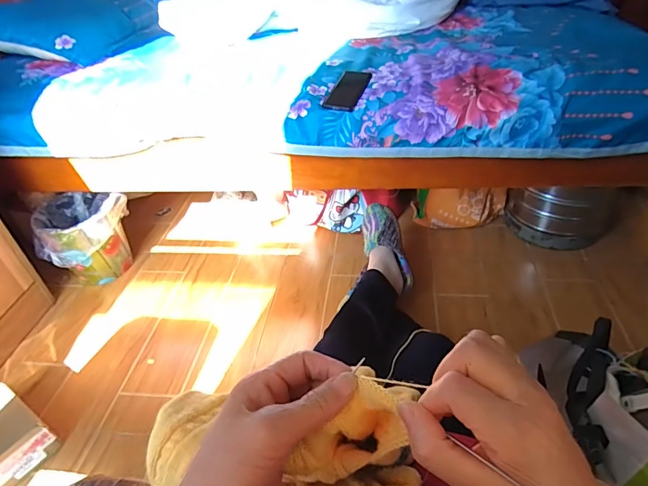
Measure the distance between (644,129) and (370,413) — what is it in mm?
1014

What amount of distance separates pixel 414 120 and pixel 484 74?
20.5cm

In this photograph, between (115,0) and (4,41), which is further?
(115,0)

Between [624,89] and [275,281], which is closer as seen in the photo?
[624,89]

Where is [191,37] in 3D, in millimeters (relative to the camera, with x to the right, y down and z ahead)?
(-463, -722, 1530)

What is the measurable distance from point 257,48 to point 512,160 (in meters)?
1.00

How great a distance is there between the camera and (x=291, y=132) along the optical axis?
3.435 ft

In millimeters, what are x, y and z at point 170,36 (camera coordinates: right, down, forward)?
(-546, -736, 1557)

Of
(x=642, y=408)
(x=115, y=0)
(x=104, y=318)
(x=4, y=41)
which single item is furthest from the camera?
(x=115, y=0)

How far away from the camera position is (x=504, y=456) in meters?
0.21

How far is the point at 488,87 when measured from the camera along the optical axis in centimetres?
97.4

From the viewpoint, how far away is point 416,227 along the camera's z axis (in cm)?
143.0

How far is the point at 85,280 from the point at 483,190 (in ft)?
4.17

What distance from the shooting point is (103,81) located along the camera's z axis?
1239 mm

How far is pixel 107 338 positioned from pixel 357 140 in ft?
2.79

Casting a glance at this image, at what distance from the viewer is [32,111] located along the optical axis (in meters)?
1.15

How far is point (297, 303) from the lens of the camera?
122.2 centimetres

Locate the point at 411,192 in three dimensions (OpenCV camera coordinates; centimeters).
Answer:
(32.0, -18.3, 153.7)

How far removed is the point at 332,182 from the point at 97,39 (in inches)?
39.56

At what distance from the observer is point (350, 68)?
1151 mm

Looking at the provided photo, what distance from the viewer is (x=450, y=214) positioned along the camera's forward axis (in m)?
1.37

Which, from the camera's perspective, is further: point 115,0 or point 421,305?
point 115,0

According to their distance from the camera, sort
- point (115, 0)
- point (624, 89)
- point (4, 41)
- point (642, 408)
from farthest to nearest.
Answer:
point (115, 0)
point (4, 41)
point (624, 89)
point (642, 408)
